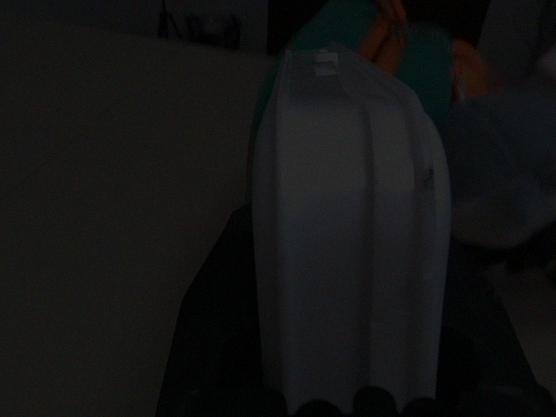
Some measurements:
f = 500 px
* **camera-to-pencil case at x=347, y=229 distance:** 0.069 m.
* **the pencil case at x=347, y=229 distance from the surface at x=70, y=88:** 0.688 m.
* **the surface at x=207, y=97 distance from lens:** 0.690 m.
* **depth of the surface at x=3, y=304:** 0.386 m.
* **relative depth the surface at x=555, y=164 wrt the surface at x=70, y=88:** -0.465 m.
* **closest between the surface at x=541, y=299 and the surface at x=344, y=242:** The surface at x=344, y=242.
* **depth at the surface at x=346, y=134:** 0.072 m.
